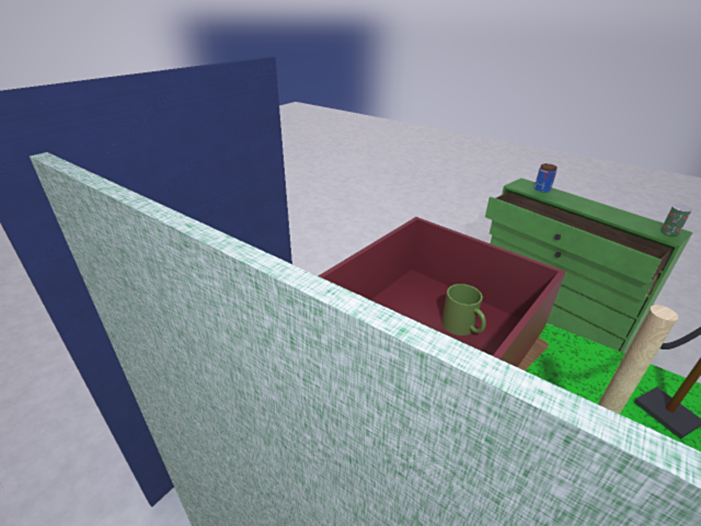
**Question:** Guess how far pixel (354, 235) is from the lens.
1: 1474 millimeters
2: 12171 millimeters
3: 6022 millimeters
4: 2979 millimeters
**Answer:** 4

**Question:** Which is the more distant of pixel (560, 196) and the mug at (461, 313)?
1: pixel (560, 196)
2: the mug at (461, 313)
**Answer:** 1

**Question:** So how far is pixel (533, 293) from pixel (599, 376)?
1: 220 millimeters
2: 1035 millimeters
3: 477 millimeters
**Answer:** 1

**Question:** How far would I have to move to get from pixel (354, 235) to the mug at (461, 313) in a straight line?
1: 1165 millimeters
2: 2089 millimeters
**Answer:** 2

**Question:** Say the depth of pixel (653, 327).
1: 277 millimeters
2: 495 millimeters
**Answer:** 2

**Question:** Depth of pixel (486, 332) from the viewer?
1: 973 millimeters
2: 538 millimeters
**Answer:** 1

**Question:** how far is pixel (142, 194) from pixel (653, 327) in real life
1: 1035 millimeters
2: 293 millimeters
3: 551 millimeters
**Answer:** 1

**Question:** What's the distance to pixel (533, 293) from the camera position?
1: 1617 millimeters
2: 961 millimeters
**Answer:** 2

